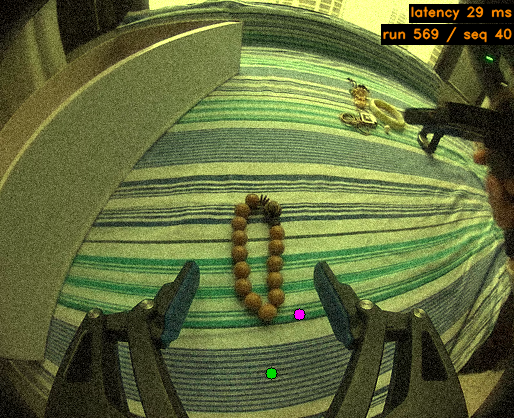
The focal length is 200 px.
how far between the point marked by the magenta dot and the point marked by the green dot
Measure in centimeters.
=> 4.6 cm
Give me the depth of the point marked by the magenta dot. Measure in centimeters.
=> 12.0 cm
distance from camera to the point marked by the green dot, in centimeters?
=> 9.9 cm
